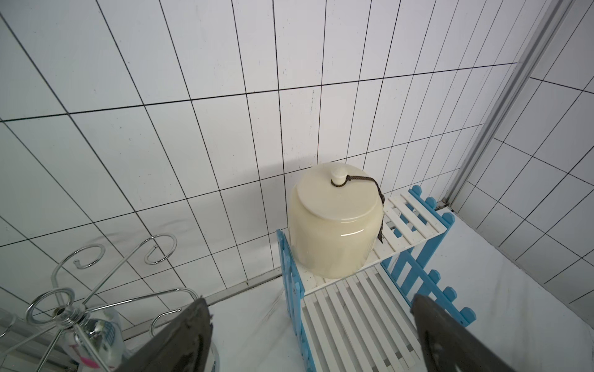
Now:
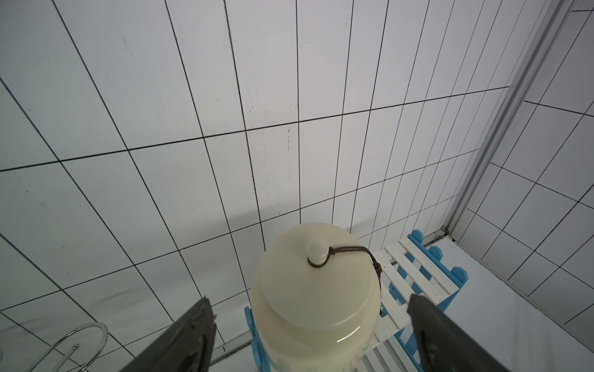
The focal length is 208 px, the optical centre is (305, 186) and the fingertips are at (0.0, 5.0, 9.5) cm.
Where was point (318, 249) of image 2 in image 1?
[339, 173]
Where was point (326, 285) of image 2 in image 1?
[344, 197]
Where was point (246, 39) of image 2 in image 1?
[285, 11]
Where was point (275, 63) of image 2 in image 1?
[306, 31]
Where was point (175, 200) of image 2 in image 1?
[220, 147]
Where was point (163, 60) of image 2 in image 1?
[222, 27]
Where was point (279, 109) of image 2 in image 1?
[307, 73]
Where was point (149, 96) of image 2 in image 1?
[210, 56]
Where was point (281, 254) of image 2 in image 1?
[312, 178]
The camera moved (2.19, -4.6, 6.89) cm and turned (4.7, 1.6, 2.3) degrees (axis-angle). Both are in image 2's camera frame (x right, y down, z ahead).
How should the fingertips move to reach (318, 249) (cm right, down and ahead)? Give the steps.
Same point in image 1: (339, 173)
Lens distortion: small, but non-square pixels can throw off triangulation
Estimated depth: about 17.5 cm
Right of the camera: about 1.1 cm
Down from the camera: about 5.0 cm
Offset = (right, down, depth) - fingertips = (1.1, 5.0, 17.5) - (0.0, 5.0, 9.5) = (1.1, 0.0, 8.0) cm
Between the fingers? no
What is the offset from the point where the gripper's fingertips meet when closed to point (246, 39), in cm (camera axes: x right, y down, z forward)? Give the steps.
Same point in image 1: (285, 11)
Lens distortion: small
With the camera's turn undone = (285, 11) rotated by (-4.7, -1.6, -2.3) degrees = (274, 39)
Parallax in x = 274 - 246 = 28 px
Pixels from centre = 274 - 305 = -31 px
Depth = (focal length * move right - pixels from centre * move ahead) / parallax = (208 * 2.19 - (-31) * 6.89) / 28 = (455.52 - (-213.59)) / 28 = 669.11 / 28 = 23.9 cm
Right of the camera: about -6.9 cm
Down from the camera: about -15.8 cm
Offset = (right, down, depth) - fingertips = (-6.9, -15.8, 23.9) - (0.0, 5.0, 9.5) = (-6.9, -20.8, 14.4) cm
Between the fingers? no
